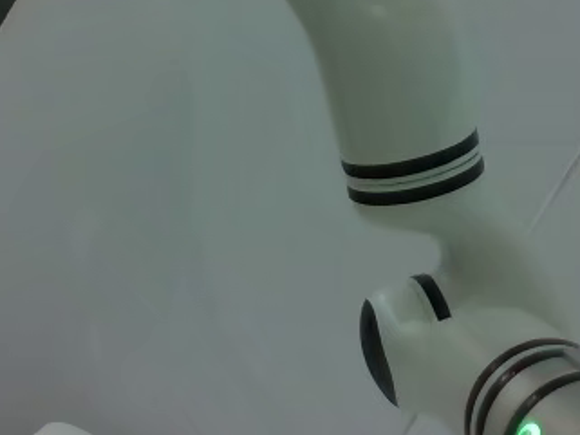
Measure how far the spot at pixel <535, 230> and the spot at pixel <483, 143> are from each other. (Unit: centimeters) Answer: 6.7cm
What's the range from the camera to the spot at pixel <505, 69>? (Unit: centimeters) Answer: 71.9cm
The spot at pixel <44, 53> closer than 100cm to the lens? Answer: Yes
If I'm looking through this camera, how far away is the spot at pixel <535, 230>? (Unit: centimeters) Answer: 72.3cm
Tell me the distance from the camera to the spot at pixel <483, 143>. (Unit: centimeters) Answer: 72.2cm
